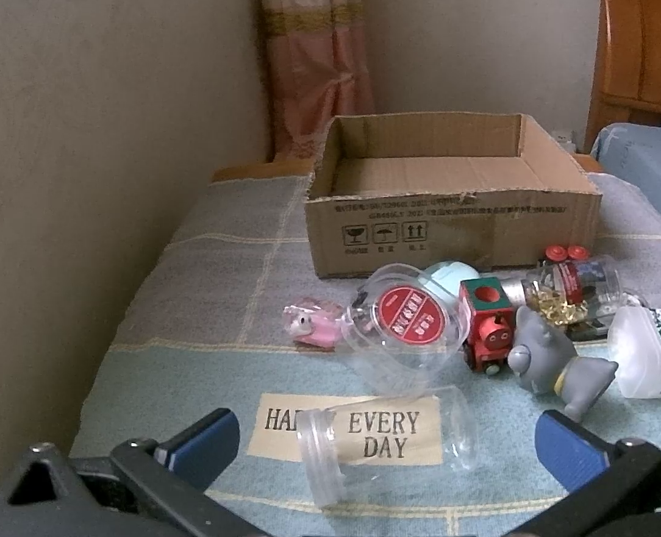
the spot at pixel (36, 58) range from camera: 31.7 centimeters
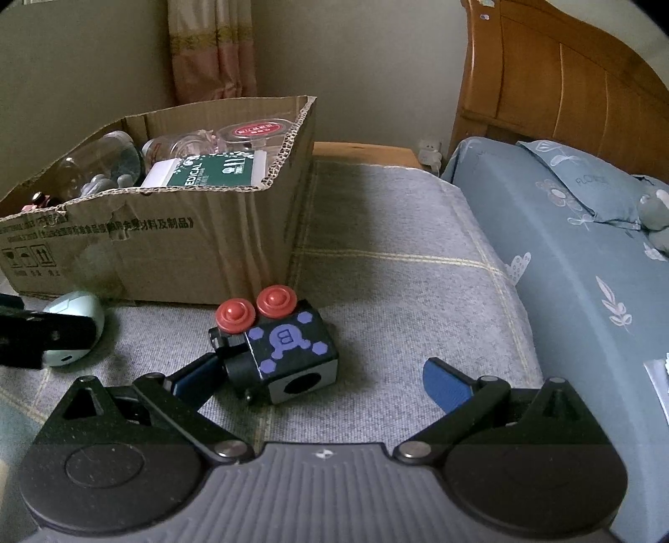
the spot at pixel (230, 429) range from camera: 12.5 centimeters
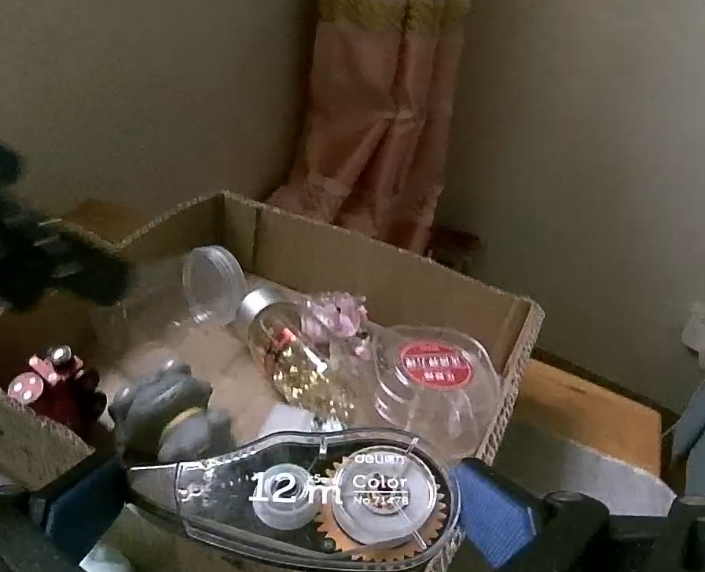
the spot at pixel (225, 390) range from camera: 33.8 centimeters
